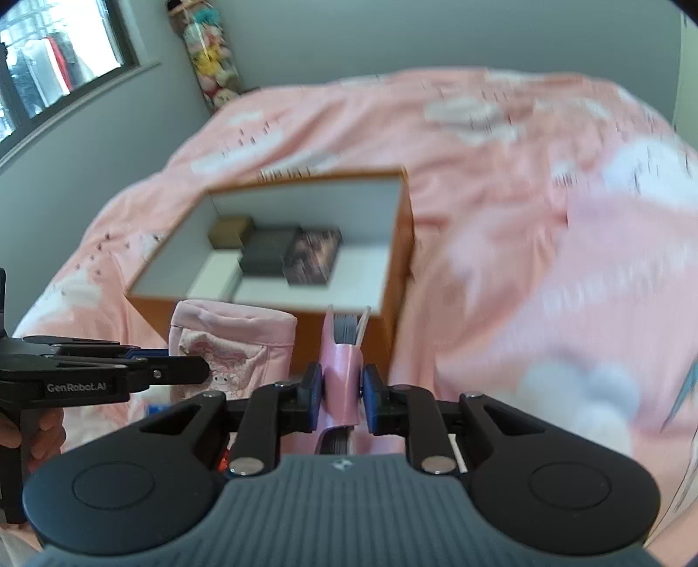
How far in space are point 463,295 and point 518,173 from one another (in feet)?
1.250

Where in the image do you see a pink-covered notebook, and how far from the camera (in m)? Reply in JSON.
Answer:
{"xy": [345, 362], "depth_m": 0.139}

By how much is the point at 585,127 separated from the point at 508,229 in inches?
26.12

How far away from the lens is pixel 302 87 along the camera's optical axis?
100.7cm

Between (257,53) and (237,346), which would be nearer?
(237,346)

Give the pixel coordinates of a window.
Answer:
(53, 57)

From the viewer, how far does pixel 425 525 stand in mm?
40

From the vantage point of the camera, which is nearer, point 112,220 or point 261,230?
point 261,230

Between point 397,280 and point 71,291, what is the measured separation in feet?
1.621

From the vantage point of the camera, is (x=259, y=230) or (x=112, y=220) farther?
(x=112, y=220)

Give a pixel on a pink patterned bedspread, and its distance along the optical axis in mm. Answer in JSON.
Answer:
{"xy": [502, 183], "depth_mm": 458}

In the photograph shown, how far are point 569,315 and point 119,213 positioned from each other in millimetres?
778

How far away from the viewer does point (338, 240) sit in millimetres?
453

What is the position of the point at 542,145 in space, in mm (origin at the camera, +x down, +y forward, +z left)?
(-309, 541, -419)

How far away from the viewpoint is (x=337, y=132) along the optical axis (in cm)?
56.1

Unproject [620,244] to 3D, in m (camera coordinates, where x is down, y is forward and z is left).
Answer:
(-0.037, 0.179, -0.210)

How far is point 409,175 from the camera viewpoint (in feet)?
1.577

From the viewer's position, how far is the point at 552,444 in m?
0.056

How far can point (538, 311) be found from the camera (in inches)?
7.89

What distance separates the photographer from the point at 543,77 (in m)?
0.792

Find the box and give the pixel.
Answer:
(399, 262)
